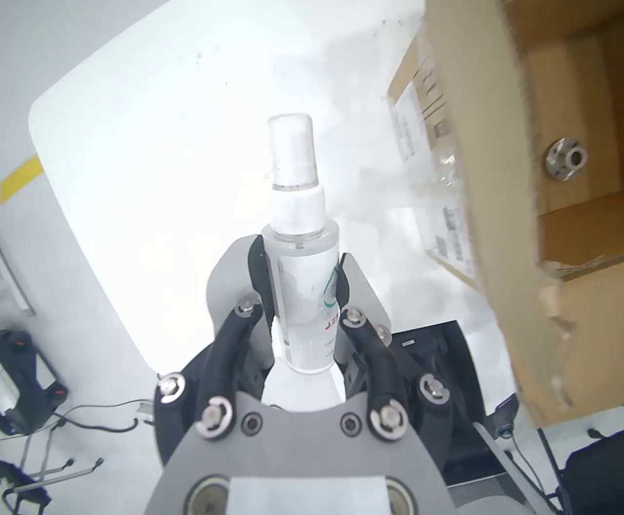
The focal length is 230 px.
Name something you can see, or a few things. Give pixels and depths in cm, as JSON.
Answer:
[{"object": "spray bottle", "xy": [295, 194], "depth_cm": 9.7}]

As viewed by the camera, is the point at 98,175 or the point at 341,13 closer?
the point at 341,13

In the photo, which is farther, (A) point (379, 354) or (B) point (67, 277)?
(B) point (67, 277)

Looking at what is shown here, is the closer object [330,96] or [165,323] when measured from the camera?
[330,96]

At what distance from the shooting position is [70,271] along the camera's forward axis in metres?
1.21

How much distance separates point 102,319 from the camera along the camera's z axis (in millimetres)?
1257

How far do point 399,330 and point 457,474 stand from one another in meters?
0.59

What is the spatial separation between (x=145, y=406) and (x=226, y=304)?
1.82m

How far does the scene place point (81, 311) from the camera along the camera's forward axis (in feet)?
4.15

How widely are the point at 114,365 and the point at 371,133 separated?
178.9 centimetres

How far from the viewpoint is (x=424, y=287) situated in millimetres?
372

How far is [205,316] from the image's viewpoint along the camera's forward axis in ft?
1.45

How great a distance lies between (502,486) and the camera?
0.53 m

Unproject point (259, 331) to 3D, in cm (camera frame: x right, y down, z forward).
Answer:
(-1.7, 2.8, 9.0)

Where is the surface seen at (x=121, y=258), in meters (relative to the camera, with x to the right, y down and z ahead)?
(-0.345, -0.003, 0.430)

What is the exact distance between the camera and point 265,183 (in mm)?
356

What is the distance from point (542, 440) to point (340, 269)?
1.49 meters

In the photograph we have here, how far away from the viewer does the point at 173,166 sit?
366 mm
